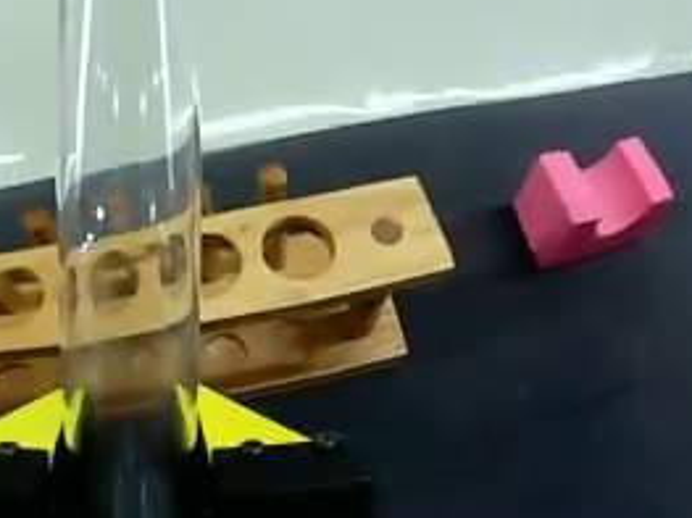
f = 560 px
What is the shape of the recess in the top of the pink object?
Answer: The recess is curved, resembling a rounded letter U.
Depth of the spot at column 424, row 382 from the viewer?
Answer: 23.7 cm
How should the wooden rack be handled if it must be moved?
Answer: Grip firmly and keep level.
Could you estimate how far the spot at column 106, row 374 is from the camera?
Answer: 8.6 cm
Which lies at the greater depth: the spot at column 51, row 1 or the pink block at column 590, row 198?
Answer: The spot at column 51, row 1
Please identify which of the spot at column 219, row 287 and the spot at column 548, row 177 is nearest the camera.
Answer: The spot at column 219, row 287
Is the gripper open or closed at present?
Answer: The gripper is closed around a transparent object.
